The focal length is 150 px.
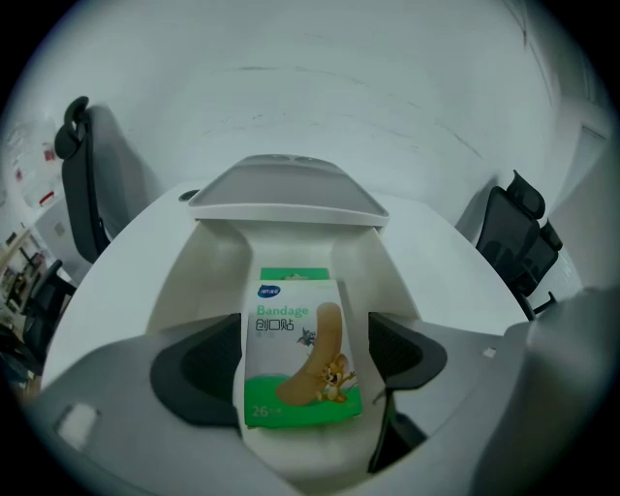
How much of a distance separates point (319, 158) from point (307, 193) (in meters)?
0.320

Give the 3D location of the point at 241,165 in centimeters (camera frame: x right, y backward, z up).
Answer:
(-11.6, -21.7, 13.7)

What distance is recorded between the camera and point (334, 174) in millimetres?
234

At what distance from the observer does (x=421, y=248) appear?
0.265m

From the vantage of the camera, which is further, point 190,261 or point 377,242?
point 377,242

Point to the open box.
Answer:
[218,266]

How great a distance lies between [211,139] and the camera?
31.0 cm

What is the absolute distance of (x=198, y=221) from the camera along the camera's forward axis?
0.113m

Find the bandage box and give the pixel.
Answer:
[298,354]

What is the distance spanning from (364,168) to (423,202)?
34.8 cm

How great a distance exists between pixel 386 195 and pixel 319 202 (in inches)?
18.04

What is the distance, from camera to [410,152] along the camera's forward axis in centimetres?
39.3

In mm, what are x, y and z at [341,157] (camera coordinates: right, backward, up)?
(97, -399, 269)

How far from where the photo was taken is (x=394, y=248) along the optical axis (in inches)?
9.93

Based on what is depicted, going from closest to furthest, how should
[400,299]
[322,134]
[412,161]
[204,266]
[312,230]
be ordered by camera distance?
[400,299], [204,266], [312,230], [322,134], [412,161]

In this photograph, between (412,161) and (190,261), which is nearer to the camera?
(190,261)

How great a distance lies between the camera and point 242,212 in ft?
0.390

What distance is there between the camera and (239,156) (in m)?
0.360

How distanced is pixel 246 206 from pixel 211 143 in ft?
1.301
